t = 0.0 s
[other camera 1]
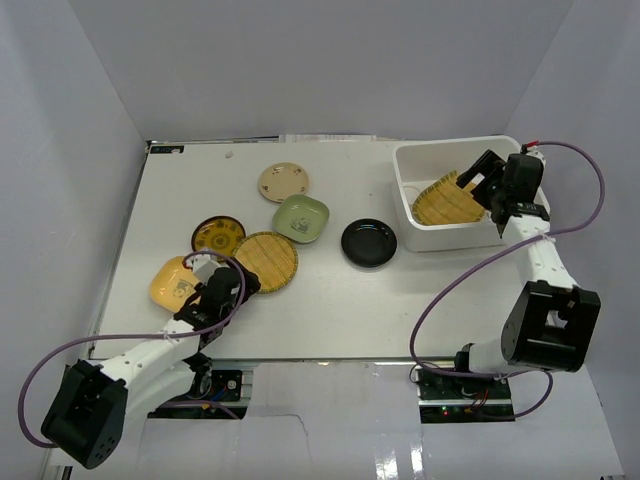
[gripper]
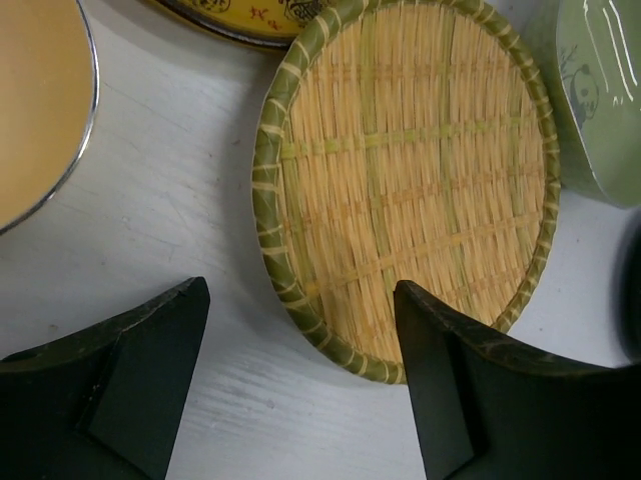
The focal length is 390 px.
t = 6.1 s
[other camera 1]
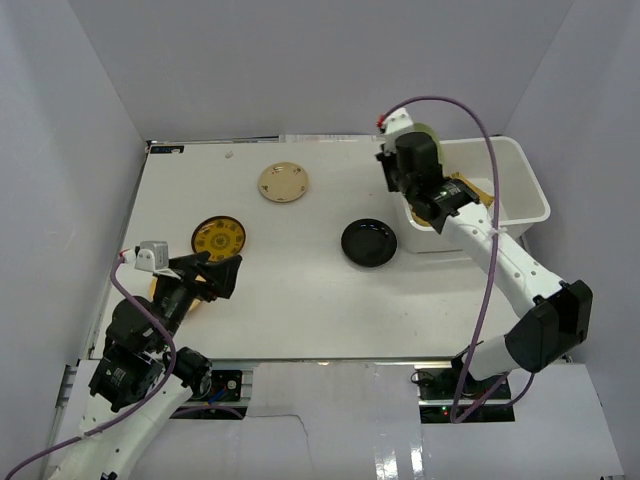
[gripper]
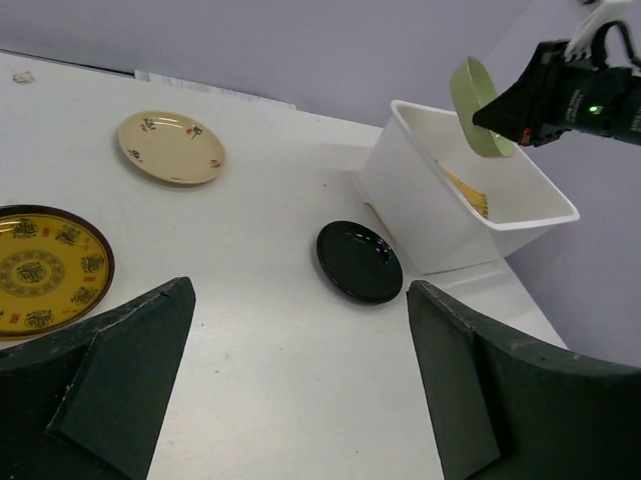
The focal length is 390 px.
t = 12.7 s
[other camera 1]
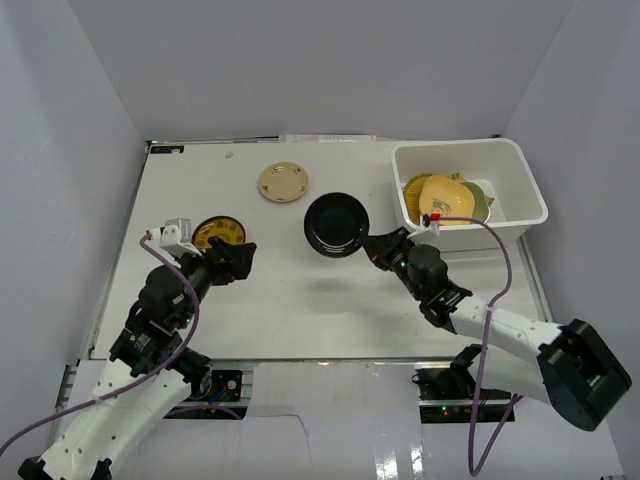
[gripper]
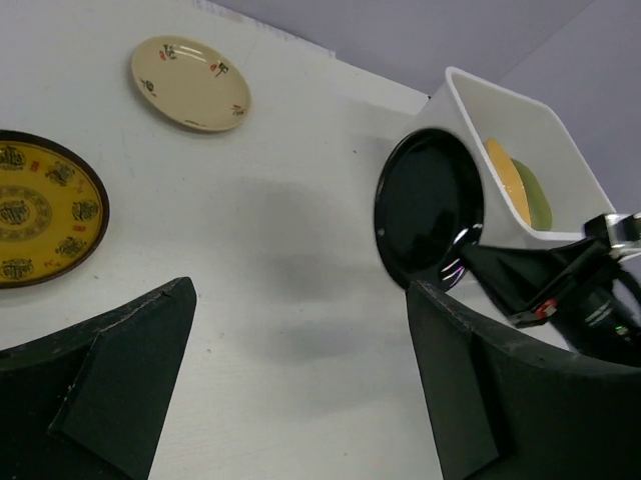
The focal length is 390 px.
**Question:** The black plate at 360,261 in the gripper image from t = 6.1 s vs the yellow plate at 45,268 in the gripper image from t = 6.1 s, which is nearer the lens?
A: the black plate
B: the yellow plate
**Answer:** B

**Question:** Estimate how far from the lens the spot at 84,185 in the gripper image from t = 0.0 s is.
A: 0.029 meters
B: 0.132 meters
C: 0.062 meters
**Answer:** B

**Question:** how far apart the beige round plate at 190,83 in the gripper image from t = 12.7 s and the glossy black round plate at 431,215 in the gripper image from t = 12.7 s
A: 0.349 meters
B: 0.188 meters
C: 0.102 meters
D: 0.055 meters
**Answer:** A

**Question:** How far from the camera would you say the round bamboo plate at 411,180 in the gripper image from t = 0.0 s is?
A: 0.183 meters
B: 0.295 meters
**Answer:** A

